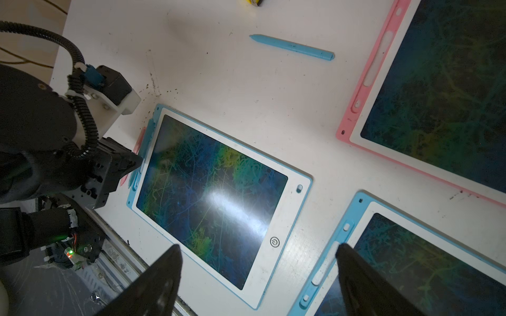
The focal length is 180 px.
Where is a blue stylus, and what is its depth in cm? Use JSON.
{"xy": [325, 55], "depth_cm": 22.1}
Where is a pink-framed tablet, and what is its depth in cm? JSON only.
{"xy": [426, 113], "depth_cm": 18.6}
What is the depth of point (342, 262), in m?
0.094
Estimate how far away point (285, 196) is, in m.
0.235
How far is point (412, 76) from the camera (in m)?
0.191
